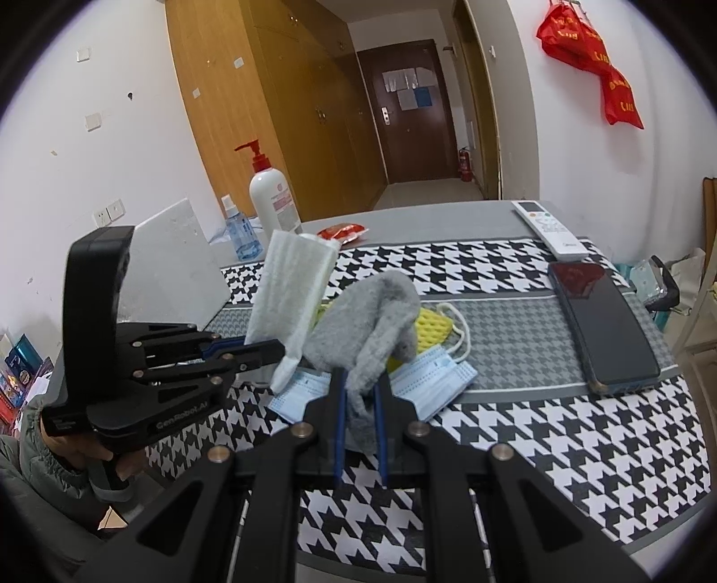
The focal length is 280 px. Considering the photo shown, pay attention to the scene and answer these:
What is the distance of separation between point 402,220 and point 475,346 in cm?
30.0

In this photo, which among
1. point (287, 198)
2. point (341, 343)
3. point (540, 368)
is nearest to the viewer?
point (341, 343)

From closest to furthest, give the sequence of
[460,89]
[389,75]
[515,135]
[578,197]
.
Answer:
[578,197], [515,135], [460,89], [389,75]

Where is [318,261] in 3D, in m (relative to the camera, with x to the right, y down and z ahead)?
(-0.029, -0.032, 0.197)

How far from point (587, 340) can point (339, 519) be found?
21.7 cm

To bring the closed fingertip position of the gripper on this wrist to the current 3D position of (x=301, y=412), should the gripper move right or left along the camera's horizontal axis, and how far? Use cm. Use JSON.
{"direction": "left", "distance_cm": 4.2}

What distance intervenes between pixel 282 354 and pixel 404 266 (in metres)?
0.19

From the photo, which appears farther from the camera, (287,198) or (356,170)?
(356,170)

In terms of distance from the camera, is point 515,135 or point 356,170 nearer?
point 515,135

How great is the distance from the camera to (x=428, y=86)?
2.62 m

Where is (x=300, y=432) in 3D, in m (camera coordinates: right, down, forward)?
(-0.018, 0.039, 0.077)

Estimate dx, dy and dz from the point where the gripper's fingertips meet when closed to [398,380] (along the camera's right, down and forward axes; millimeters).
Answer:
(24, 11, 42)

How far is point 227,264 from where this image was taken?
49.8 cm

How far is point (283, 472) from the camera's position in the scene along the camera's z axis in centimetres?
6.0

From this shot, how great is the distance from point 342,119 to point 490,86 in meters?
1.36

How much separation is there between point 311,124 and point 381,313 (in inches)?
75.94

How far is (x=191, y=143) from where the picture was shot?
1263 millimetres

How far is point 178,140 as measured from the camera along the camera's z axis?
116.3cm

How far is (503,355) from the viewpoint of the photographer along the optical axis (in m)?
0.19

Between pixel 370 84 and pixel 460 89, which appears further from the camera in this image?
pixel 370 84

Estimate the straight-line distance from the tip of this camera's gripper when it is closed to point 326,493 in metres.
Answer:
0.08

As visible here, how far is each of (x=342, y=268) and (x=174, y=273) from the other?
21.8 centimetres

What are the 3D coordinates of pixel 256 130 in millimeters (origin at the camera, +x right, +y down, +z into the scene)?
(-567, -962, 1216)

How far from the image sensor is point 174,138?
3.707 feet

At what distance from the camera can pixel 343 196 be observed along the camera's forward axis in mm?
2104

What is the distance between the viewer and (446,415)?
166 millimetres

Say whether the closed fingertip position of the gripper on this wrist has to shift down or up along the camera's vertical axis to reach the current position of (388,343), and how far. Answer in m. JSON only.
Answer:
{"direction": "up", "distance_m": 0.019}
